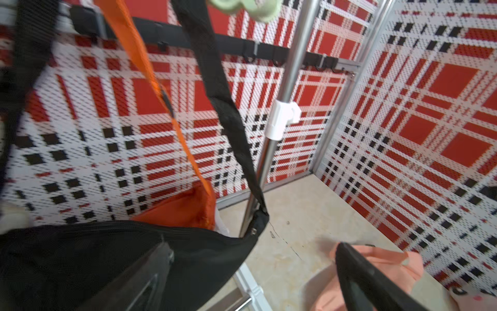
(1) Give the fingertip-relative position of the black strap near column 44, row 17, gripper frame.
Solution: 24.7 cm to the left / 12.9 cm up / 19.2 cm forward.
